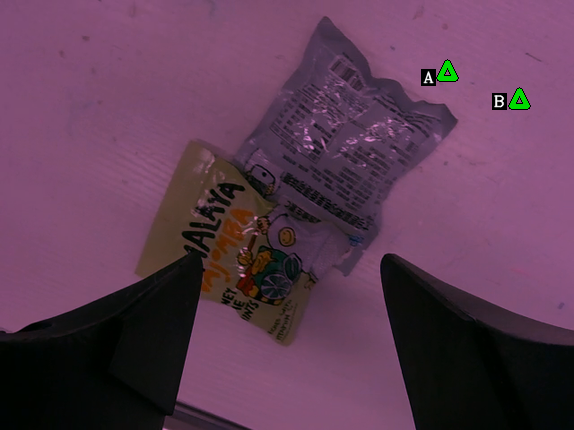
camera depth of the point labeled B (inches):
7
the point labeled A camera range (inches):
7
